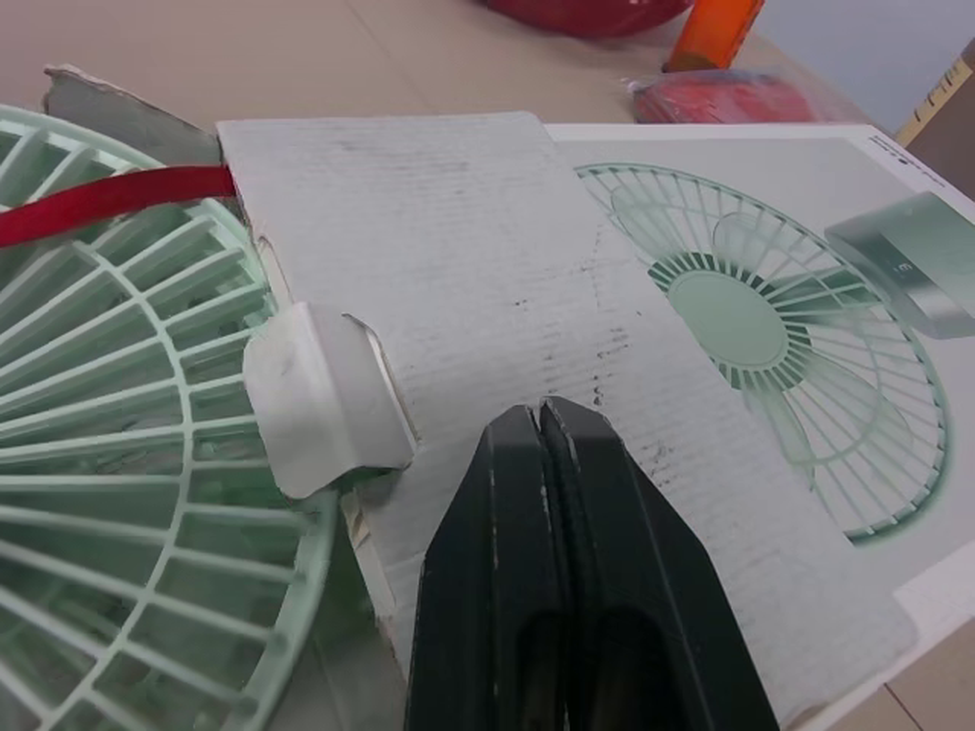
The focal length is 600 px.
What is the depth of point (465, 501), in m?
0.07
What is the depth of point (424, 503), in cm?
9.6
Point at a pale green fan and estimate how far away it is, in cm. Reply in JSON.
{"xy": [831, 372], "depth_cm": 13.6}
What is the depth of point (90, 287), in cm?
10.6
